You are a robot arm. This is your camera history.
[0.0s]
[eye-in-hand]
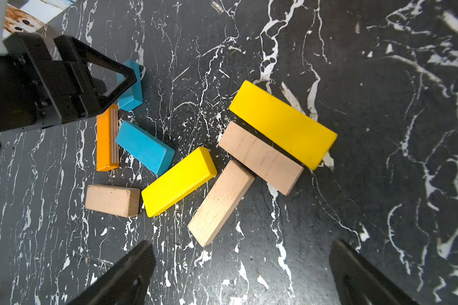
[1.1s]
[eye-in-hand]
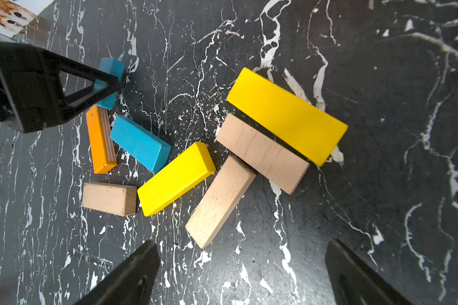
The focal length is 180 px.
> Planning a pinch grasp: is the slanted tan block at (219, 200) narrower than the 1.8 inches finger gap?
yes
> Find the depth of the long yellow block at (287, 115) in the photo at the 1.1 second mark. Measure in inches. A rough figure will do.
around 5 inches
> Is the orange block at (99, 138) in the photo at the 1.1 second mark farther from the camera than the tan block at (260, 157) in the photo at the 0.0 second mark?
yes
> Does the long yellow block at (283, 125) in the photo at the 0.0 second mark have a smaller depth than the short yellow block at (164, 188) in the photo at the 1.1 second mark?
yes
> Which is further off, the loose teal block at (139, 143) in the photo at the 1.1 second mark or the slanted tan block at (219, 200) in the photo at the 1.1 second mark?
the loose teal block
